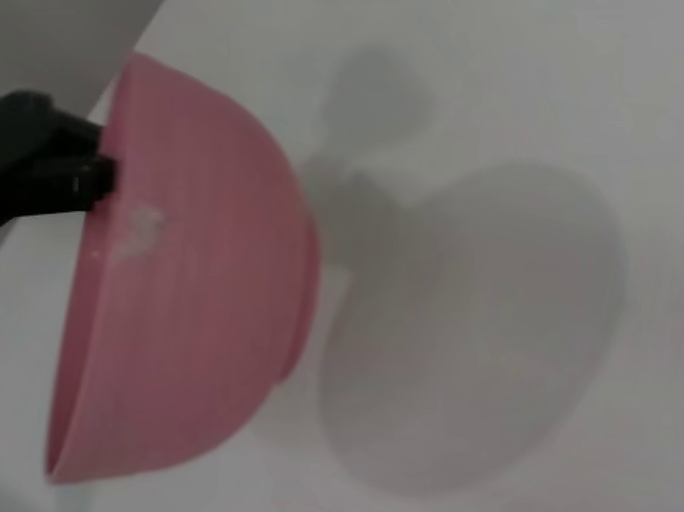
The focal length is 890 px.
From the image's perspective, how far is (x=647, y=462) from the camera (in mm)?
324

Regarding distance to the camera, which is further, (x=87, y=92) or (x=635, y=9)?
(x=87, y=92)

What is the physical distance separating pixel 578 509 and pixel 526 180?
158 mm

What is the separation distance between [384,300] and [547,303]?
0.302 feet

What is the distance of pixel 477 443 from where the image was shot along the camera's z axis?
1.216 ft

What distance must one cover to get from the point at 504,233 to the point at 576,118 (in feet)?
0.212

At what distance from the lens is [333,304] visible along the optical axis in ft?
1.544

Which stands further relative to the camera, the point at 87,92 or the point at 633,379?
the point at 87,92

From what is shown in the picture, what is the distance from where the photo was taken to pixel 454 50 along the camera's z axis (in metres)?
0.501

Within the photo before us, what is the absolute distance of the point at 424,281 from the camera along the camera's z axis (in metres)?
0.436

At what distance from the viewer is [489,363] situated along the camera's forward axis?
0.387m

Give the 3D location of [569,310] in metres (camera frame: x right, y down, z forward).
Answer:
(0.094, 0.023, 0.374)

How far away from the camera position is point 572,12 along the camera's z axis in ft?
1.502

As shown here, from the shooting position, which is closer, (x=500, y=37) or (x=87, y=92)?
(x=500, y=37)

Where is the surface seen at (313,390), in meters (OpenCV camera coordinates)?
(-0.014, 0.068, 0.451)

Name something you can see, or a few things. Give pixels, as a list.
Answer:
- bowl [186,303]

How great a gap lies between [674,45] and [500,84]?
89 millimetres

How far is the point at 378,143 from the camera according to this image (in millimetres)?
505
